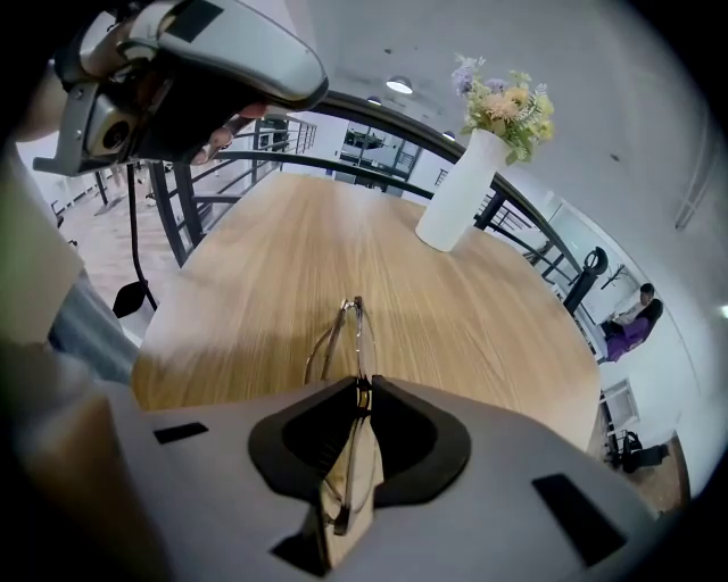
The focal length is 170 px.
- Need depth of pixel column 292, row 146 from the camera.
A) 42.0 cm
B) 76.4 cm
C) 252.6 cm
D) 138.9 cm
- C
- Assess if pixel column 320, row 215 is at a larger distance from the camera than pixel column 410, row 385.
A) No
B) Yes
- B
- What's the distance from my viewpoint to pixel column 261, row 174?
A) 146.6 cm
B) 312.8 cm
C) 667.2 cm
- A
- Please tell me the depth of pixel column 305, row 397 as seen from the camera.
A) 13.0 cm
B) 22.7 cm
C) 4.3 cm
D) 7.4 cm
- D
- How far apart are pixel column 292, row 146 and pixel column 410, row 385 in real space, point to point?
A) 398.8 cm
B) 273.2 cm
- A
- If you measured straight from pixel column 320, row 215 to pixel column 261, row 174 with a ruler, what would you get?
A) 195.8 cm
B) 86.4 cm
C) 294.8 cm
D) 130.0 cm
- A
